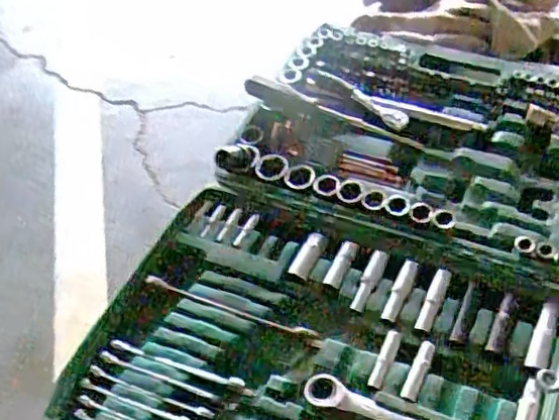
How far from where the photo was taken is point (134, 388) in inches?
22.69

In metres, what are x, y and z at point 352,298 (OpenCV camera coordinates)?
(0.075, 0.090, 0.591)

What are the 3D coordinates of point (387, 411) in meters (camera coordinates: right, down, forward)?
(0.098, 0.182, 0.506)

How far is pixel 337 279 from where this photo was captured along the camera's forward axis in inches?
23.84

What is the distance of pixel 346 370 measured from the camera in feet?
1.789

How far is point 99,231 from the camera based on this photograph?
1.766m

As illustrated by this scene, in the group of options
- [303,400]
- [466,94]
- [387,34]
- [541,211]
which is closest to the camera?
[303,400]

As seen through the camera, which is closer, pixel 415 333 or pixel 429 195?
pixel 415 333

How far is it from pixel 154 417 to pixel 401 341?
0.242m

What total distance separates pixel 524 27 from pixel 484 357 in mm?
473

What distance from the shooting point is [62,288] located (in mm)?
1711

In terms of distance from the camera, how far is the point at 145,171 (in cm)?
180.8

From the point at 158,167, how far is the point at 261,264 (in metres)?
1.219

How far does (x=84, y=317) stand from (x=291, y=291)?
117.6cm

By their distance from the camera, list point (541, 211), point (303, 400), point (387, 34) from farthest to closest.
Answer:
point (387, 34) > point (541, 211) > point (303, 400)

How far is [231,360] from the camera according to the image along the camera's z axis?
0.573 meters

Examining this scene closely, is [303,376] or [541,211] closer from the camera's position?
[303,376]

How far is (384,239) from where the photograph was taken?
24.10 inches

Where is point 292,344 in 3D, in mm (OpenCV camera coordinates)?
(13, 133, 571)

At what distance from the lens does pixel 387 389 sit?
526mm

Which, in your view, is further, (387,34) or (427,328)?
(387,34)

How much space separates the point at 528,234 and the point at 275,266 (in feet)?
0.879

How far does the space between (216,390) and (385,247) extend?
22.2 centimetres
